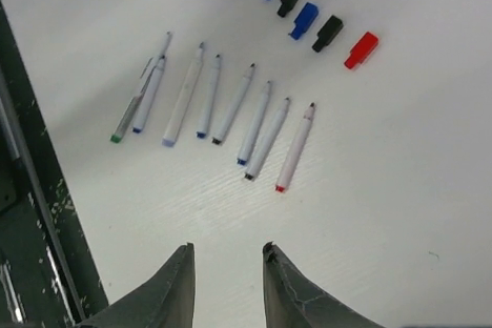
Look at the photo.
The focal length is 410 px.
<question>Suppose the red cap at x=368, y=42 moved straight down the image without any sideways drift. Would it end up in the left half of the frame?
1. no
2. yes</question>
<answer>1</answer>
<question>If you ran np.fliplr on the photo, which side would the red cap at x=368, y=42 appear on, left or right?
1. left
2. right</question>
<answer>1</answer>
